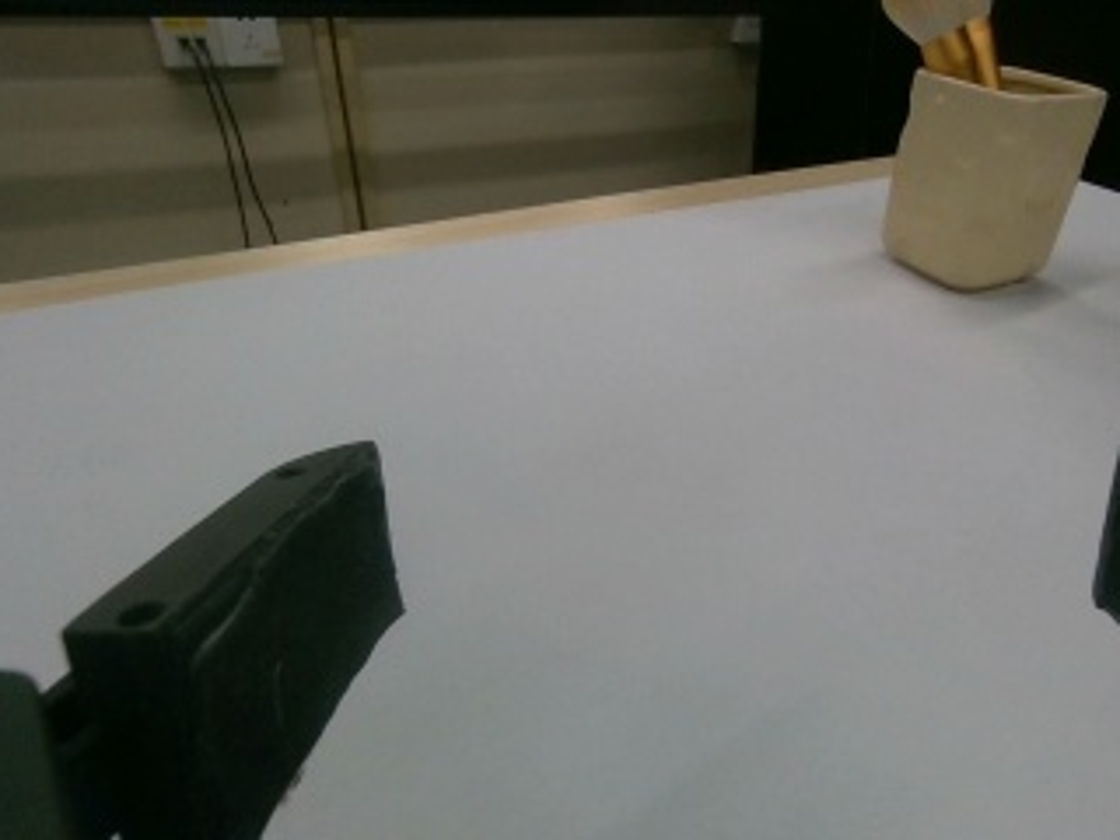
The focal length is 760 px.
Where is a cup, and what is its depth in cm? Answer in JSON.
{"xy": [985, 173], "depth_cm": 39.4}
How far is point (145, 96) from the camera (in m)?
1.16
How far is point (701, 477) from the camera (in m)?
0.28
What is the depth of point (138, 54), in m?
1.13
